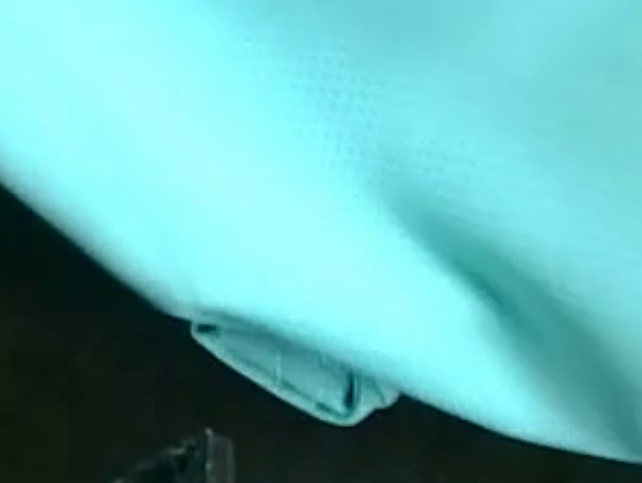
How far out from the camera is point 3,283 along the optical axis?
157mm

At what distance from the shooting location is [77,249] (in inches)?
6.18

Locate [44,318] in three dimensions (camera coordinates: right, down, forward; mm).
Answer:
(-45, 13, 158)

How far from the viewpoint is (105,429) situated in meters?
0.161

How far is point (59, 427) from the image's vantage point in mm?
161

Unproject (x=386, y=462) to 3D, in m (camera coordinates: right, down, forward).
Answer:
(0.011, 0.037, 0.164)

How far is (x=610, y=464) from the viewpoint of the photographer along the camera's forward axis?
0.166 m

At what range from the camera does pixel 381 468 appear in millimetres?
164

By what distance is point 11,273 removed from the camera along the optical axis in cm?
15.7

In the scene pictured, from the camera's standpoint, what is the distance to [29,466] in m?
0.162

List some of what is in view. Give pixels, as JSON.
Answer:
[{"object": "teal shirt", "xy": [451, 120]}]
